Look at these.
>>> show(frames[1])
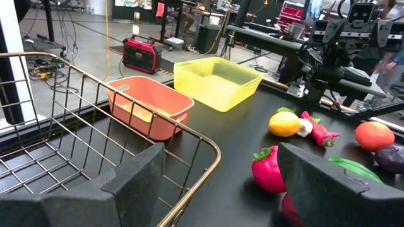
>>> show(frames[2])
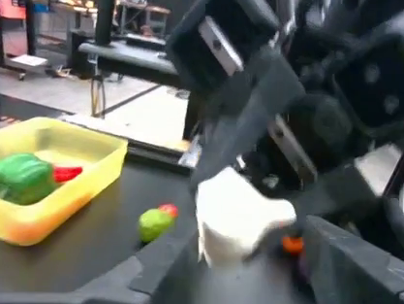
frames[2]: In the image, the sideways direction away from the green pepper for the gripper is right.
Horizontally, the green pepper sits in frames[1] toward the right.
